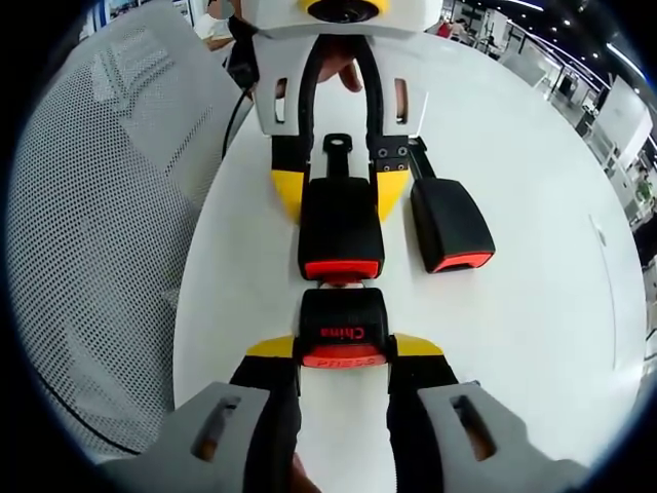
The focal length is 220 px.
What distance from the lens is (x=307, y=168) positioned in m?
0.130

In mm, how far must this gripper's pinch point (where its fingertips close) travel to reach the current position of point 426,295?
66

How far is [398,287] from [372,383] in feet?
0.220

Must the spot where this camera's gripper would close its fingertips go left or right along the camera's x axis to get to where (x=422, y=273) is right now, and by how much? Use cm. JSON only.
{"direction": "right", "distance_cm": 5.7}

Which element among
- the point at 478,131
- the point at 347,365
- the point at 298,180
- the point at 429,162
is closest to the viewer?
the point at 347,365

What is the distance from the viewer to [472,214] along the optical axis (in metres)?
0.134

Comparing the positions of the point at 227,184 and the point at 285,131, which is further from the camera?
the point at 227,184

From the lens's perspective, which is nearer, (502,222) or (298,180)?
(298,180)

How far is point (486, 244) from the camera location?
0.122 meters

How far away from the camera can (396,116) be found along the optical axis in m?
0.101

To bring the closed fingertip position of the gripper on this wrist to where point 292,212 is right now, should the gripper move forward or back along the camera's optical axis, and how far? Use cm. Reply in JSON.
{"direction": "forward", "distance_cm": 2.3}

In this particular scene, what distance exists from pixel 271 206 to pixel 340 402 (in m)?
0.153

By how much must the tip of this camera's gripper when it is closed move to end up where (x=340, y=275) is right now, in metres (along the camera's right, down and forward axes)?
(-0.002, -0.043, 0.006)

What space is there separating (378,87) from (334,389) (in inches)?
6.86

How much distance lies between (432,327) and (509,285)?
0.281 ft

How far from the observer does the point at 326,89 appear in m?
0.275

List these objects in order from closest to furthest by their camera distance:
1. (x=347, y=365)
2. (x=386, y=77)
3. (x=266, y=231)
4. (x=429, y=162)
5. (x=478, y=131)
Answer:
(x=386, y=77), (x=347, y=365), (x=266, y=231), (x=429, y=162), (x=478, y=131)

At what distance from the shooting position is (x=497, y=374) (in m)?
0.108

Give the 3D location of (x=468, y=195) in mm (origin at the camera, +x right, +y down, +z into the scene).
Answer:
(103, -39, 144)

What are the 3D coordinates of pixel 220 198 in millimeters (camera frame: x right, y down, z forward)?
(-107, -43, 177)

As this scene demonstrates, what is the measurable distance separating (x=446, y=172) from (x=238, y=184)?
204 mm

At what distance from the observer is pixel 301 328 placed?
11.4 centimetres

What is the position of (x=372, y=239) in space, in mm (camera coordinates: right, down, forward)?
(21, -3, 126)

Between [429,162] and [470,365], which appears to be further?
[429,162]

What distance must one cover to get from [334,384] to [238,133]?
275mm

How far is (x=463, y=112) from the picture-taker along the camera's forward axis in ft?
0.852

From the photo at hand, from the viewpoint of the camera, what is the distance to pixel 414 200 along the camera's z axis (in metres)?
0.160
